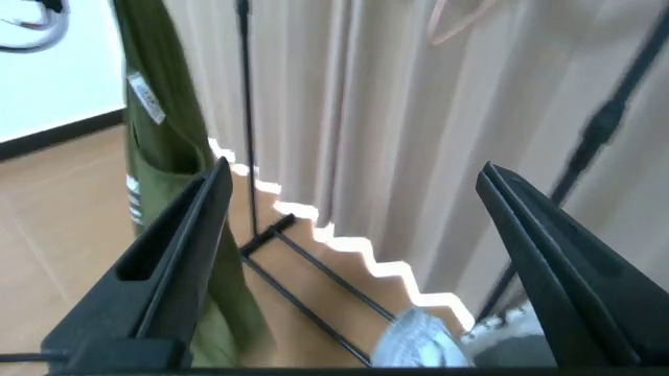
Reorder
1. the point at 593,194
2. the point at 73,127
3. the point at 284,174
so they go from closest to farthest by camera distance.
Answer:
the point at 593,194 → the point at 284,174 → the point at 73,127

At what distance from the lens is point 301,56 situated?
3.017 feet

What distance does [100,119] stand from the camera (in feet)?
5.469

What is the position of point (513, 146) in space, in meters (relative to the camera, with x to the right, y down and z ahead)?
(0.397, -0.094, 0.737)

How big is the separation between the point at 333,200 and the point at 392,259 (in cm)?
27.7

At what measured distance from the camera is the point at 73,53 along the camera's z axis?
1488 millimetres

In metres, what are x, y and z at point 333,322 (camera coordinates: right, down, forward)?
(0.006, 0.380, 0.975)

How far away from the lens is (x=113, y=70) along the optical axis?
1.624m

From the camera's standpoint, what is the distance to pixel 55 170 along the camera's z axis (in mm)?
1407

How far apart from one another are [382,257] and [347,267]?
11.9cm

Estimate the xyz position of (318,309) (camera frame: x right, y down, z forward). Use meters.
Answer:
(-0.040, 0.355, 1.004)

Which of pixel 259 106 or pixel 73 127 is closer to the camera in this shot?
pixel 259 106

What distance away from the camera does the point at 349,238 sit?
1.192 meters

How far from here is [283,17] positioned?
88.7 centimetres

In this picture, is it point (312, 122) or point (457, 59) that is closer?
point (457, 59)

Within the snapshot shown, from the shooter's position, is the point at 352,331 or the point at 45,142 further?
the point at 45,142

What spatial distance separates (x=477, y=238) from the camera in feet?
3.046

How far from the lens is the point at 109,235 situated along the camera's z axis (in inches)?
46.24

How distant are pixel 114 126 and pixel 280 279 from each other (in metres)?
1.224

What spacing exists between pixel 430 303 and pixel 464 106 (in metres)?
0.612

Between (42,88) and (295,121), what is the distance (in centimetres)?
124.4

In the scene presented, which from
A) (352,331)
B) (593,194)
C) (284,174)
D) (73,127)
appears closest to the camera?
(593,194)

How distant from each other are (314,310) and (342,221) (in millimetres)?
309
